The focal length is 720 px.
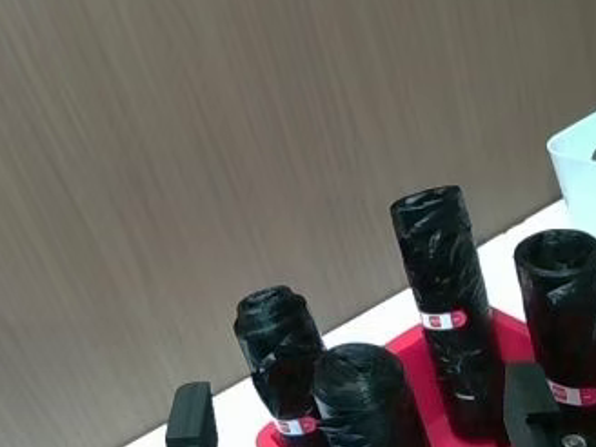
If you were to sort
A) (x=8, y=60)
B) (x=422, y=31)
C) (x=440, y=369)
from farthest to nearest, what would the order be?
(x=422, y=31) → (x=8, y=60) → (x=440, y=369)

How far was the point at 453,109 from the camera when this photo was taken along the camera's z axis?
0.641 m

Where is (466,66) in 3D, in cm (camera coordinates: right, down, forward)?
(15.3, -14.3, 63.6)

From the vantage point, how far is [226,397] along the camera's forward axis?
60.1 cm

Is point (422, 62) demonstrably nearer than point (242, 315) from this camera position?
No

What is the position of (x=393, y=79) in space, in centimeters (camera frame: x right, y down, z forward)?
(8.2, -12.5, 60.8)

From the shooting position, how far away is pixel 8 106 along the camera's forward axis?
0.495 meters

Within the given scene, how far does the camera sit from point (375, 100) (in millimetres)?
606

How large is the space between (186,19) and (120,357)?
0.260 m

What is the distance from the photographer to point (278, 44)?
0.561 metres

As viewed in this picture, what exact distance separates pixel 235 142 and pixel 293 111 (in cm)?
5.5

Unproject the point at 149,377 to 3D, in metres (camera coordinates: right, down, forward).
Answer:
(-0.115, 0.118, 0.574)

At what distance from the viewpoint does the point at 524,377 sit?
0.172 metres

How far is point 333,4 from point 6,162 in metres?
0.277

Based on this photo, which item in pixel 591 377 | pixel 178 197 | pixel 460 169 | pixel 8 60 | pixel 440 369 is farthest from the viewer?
pixel 460 169

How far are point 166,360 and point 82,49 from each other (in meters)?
0.245

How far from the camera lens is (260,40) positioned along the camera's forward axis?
555 mm

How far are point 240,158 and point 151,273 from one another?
4.38 inches

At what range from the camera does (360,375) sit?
29.7 centimetres

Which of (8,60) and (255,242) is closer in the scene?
(8,60)

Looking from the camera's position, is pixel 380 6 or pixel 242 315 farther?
pixel 380 6

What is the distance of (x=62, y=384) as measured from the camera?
1.791 feet

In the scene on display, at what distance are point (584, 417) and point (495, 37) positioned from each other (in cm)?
39.9
